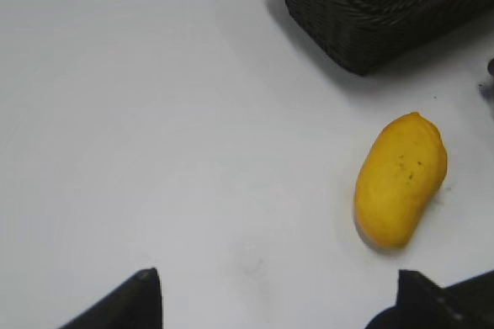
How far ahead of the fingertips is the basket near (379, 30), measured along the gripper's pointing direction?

11.1 in

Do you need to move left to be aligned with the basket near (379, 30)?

no

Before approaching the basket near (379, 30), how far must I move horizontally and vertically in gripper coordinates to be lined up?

right by 3.5 in / up by 2.9 in

